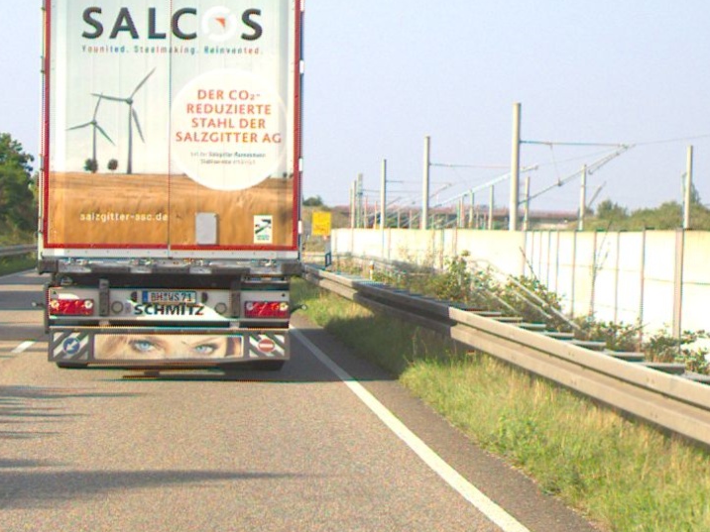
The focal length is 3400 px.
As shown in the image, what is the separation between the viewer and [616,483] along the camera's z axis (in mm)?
18796

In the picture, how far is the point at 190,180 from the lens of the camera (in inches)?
1251

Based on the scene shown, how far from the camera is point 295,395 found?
97.1 ft

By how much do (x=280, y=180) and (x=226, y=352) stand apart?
1.67 m

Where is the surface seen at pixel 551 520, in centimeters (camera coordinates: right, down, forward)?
(103, 132, 1781)

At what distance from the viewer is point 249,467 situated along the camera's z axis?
21.4 metres

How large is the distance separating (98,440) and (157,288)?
14.4 m

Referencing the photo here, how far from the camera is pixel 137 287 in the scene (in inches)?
1363

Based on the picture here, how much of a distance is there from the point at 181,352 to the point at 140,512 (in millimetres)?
14078

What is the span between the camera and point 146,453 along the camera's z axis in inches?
900

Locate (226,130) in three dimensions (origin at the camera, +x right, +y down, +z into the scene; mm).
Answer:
(-1207, -1265, 31871)

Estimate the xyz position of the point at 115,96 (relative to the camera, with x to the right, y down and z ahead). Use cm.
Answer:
(-224, -158, 3180)

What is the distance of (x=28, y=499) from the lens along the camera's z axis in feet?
61.6

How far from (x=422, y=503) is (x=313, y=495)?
75 cm

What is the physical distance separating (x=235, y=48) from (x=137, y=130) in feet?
3.94

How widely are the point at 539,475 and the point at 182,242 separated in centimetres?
1120

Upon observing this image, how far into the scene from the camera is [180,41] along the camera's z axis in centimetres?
3186

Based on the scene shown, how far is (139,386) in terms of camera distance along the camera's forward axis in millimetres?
31260
